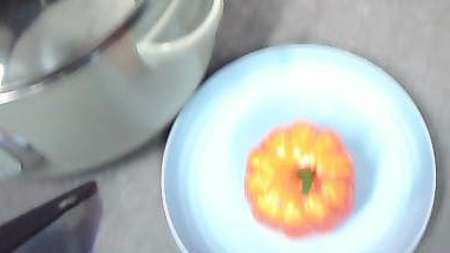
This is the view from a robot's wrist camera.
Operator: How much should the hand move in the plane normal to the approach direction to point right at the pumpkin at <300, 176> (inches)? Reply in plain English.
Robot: The sideways and vertical offset from the gripper's axis to the pumpkin at <300, 176> is 0.3 in to the right and 4.1 in down.
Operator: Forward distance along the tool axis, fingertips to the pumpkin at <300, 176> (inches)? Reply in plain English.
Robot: For the fingertips to be even with the pumpkin at <300, 176>, the arm must advance 7.5 in.
